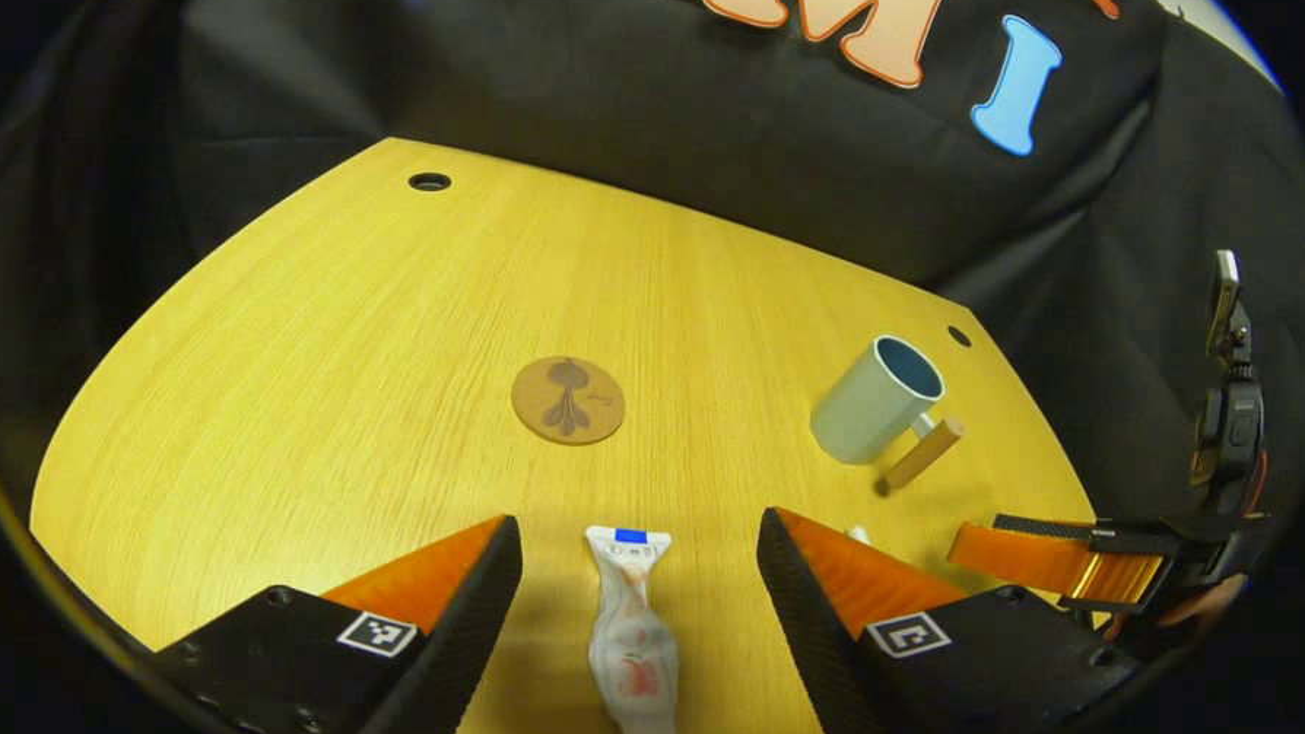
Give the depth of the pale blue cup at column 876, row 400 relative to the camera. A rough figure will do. It's roughly 31 centimeters from the lens.
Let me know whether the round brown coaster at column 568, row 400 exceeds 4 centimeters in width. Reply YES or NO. YES.
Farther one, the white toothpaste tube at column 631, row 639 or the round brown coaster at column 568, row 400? The round brown coaster lies farther out.
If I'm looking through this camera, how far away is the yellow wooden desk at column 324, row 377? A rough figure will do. 27 centimeters from the camera.
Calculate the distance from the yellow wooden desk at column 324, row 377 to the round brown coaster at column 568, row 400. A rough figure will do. Approximately 18 centimeters.
